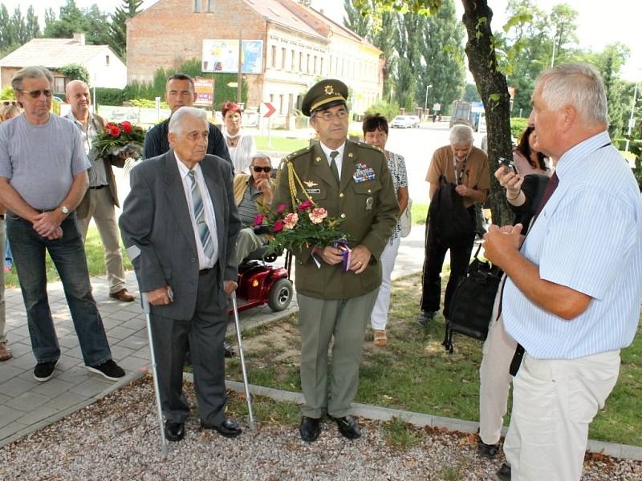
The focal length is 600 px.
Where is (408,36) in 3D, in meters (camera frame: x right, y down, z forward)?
(11.41, -26.77, 79.06)

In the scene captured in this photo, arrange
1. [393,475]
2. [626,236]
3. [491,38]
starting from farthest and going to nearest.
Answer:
1. [491,38]
2. [393,475]
3. [626,236]

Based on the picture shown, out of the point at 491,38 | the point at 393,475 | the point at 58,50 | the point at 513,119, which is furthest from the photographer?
the point at 58,50

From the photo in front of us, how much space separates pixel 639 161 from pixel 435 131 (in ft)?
183

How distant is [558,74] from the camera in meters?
2.26

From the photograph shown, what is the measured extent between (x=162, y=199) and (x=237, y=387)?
5.60 ft

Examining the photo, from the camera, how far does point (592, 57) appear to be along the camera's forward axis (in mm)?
63406

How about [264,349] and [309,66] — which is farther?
[309,66]

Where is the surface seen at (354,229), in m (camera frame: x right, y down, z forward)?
(0.22, -0.07, 3.99)

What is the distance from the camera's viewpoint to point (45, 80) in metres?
4.55

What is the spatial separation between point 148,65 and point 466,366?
59.9m

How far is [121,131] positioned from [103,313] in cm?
194

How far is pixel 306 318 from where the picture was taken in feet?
13.2

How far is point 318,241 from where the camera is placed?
3.69 m

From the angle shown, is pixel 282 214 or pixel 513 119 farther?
pixel 513 119

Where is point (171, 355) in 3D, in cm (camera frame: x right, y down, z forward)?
(-98, 75, 395)

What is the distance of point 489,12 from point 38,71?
4061mm

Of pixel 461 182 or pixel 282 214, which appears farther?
pixel 461 182

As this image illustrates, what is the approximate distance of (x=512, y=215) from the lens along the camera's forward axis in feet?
18.6

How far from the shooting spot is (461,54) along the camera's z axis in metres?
6.48

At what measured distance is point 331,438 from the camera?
4035 millimetres

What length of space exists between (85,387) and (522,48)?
480 cm

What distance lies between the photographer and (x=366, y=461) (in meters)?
3.76
